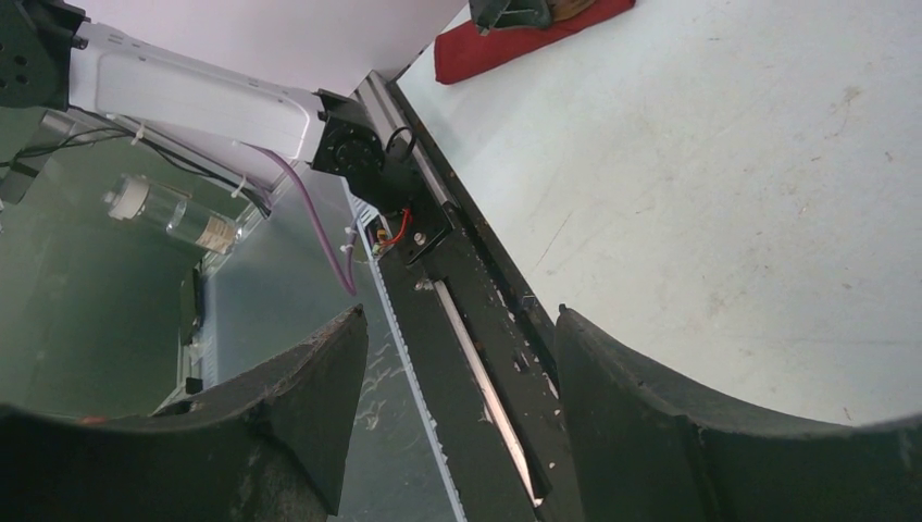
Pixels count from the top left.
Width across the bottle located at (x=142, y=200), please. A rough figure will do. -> 68 mm
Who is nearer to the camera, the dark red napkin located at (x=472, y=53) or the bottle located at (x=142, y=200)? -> the dark red napkin
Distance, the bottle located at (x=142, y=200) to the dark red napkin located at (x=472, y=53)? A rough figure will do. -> 573 mm
